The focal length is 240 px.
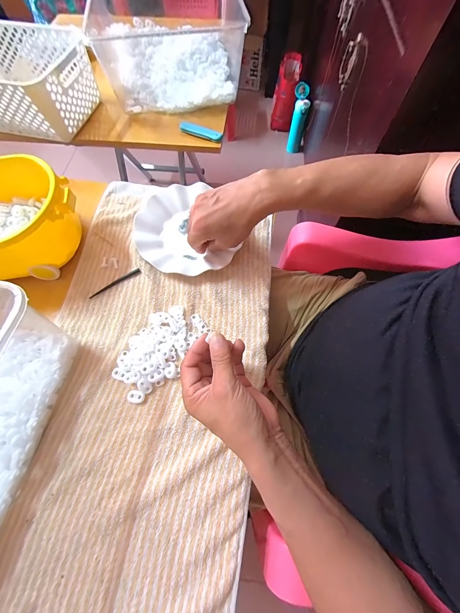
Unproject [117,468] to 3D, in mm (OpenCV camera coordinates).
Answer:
(-135, 195, 293)

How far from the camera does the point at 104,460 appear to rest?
0.30 m

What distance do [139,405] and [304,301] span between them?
11.91 inches

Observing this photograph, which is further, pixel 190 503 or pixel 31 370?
pixel 31 370

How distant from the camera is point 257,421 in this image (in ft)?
0.74

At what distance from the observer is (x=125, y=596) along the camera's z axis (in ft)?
0.82

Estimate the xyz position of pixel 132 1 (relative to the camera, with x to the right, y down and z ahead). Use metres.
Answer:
(-0.387, -1.211, 0.967)

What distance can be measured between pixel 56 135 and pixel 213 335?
581mm

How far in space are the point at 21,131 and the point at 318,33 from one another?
3.951 ft

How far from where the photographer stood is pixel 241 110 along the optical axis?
1.29 meters

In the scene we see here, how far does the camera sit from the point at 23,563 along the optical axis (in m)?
0.26

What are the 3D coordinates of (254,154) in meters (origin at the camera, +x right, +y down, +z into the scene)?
(0.130, -0.798, 1.272)

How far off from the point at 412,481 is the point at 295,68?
1592 millimetres

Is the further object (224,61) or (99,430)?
(224,61)

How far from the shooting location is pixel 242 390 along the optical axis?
238 millimetres

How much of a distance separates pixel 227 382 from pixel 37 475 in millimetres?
264

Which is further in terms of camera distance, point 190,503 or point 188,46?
point 188,46

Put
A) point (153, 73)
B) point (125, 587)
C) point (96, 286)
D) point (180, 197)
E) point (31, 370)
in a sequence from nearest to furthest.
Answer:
1. point (125, 587)
2. point (31, 370)
3. point (96, 286)
4. point (180, 197)
5. point (153, 73)

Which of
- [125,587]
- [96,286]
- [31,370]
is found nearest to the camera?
[125,587]

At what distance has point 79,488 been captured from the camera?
285 mm

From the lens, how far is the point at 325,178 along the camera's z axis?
0.30m

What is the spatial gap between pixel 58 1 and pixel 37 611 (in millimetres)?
1628

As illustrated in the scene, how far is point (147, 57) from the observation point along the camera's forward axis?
1.972ft
